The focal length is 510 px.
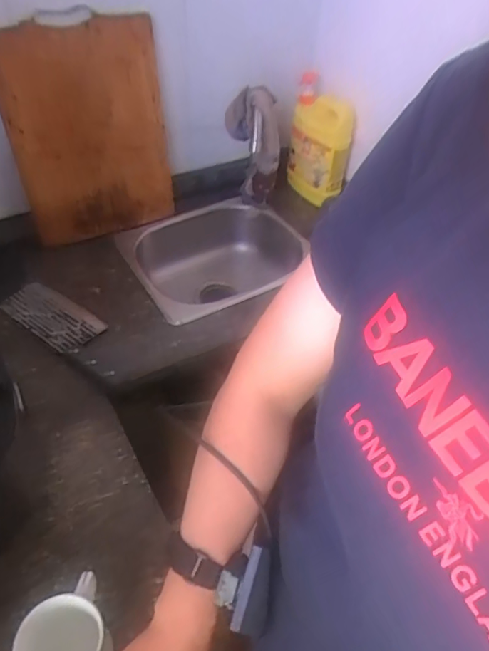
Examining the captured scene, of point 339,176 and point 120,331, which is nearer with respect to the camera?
point 120,331

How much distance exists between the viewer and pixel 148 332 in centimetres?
86.9

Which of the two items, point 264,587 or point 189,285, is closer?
point 264,587

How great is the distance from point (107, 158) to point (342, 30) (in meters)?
0.502

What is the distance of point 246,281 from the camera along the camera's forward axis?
45.55 inches

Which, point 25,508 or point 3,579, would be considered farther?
point 25,508

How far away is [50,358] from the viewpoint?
0.804 meters

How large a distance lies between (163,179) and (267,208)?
8.70 inches

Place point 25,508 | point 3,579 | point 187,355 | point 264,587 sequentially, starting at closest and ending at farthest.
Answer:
point 264,587 → point 3,579 → point 25,508 → point 187,355

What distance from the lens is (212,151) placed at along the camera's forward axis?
109.3cm

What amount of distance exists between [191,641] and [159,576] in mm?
197

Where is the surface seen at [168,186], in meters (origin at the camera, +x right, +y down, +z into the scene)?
(-0.159, -0.291, 1.063)

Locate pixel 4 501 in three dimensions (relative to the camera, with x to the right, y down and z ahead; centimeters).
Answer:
(-30.8, 22.6, 65.1)

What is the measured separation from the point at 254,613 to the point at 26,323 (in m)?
0.622

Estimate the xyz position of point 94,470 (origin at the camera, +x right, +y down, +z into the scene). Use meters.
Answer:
(-0.205, 0.198, 0.692)

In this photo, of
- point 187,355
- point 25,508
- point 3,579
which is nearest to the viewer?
point 3,579

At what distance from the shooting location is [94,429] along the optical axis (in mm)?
730

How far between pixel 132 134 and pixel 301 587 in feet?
2.595

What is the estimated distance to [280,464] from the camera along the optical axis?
445 millimetres

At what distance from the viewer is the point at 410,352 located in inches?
10.03

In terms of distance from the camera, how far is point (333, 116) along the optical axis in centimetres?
100.3

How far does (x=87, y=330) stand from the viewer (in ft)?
2.789

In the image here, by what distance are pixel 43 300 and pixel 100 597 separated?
505 mm
